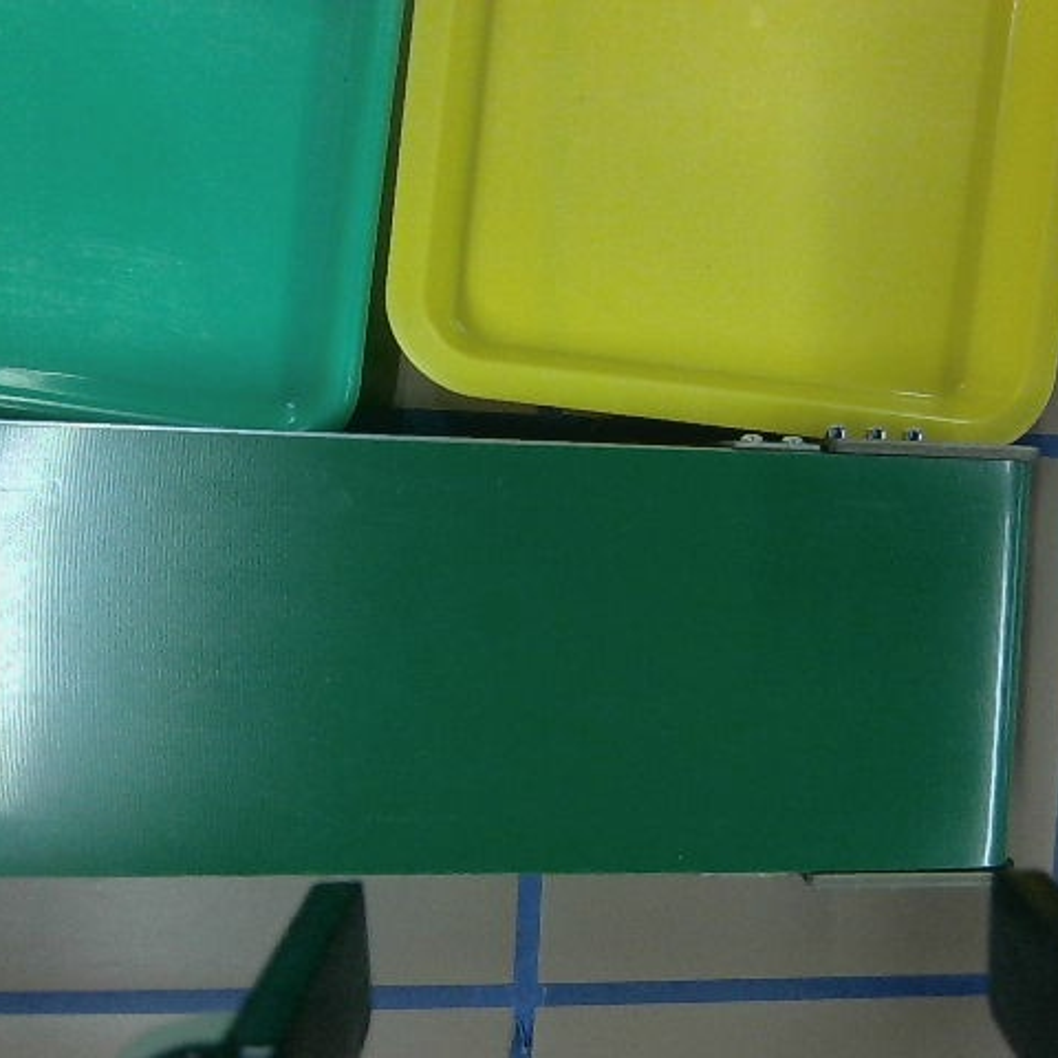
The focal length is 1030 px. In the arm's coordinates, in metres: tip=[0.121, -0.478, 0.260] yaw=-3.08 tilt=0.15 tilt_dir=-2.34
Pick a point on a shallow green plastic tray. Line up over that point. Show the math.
Shallow green plastic tray: pixel (133, 188)
Where the gripper would land: (568, 695)
Error right in the picture ≈ -0.157 m
Error up in the picture ≈ 0.190 m
Picture right, in the arm's axes = (cos(yaw), sin(yaw)) = (cos(-3.08), sin(-3.08)) = (-0.998, -0.062)
Picture up, in the arm's axes = (-sin(yaw), cos(yaw)) = (0.062, -0.998)
Move = error right × picture right + error up × picture up = -0.157 × (-0.998, -0.062) + 0.190 × (0.062, -0.998) = (0.168, -0.180) m
Goal = tip + move = (0.121, -0.478) + (0.168, -0.180) = (0.289, -0.658) m
Distance to move = √(0.168² + (-0.180)²) = 0.246 m
Lined up before moving (within 0.02 m)? 0.246 ≥ 0.02, so no
